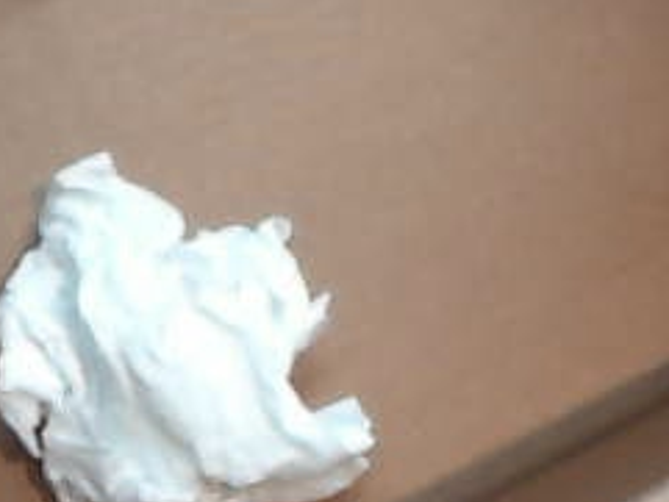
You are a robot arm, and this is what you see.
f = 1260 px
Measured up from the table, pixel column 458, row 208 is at 0 cm.
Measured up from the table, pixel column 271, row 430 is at 3 cm.
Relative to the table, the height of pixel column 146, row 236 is 2 cm.
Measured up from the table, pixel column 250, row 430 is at 3 cm.
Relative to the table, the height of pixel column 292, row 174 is 0 cm.
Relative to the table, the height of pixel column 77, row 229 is 2 cm.
